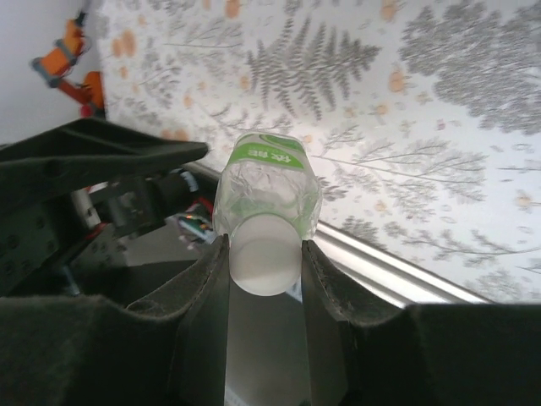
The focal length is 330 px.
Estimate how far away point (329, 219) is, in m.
0.385
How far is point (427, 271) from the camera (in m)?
0.329
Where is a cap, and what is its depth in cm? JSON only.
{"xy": [265, 255], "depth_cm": 14.2}
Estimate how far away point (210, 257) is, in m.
0.115
